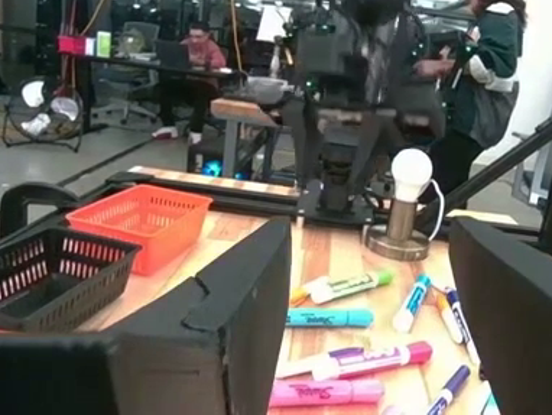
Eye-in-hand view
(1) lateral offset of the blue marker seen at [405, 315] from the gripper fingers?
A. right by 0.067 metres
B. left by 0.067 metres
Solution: A
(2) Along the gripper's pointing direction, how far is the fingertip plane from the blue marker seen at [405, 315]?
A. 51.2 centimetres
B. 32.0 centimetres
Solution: B
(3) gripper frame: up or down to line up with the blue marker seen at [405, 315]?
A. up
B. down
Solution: B
